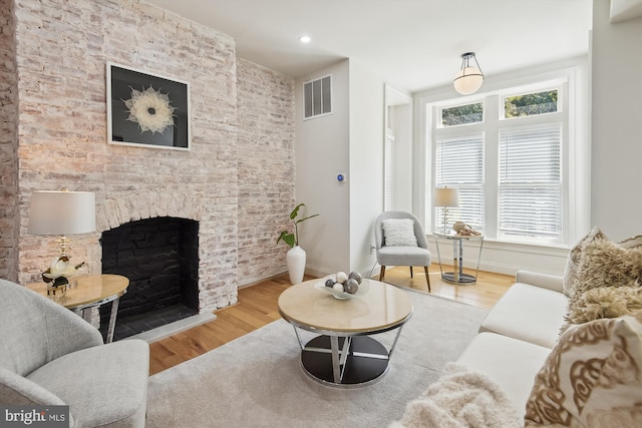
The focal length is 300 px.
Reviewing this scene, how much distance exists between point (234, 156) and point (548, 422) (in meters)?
3.24

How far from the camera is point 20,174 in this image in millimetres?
2129

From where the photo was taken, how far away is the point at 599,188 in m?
2.61

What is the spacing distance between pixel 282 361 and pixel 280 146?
3038 millimetres

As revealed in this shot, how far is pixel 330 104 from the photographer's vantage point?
4.14 meters

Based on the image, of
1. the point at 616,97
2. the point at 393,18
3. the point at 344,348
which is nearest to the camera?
the point at 344,348

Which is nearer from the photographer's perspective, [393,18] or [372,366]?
[372,366]

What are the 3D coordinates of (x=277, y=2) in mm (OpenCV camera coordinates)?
(-395, -1918, 2738)

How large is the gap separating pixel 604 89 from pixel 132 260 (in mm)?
4512

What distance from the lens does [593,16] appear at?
261 cm

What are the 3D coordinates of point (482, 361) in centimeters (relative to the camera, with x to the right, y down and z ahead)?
(78, 72, 147)

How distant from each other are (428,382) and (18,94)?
3.45 m

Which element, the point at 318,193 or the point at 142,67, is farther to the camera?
the point at 318,193

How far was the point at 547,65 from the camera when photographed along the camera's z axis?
4.06m

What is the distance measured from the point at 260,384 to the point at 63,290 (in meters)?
1.41

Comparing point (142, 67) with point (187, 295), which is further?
point (187, 295)

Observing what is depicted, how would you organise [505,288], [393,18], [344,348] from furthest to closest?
[505,288], [393,18], [344,348]

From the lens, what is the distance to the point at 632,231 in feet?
8.09

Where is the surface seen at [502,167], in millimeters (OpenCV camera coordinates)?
(2766, -705, 4617)

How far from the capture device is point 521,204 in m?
4.51

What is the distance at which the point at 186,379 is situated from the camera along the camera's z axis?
204 cm

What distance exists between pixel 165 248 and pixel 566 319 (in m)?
3.33

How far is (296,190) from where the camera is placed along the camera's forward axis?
15.3 feet
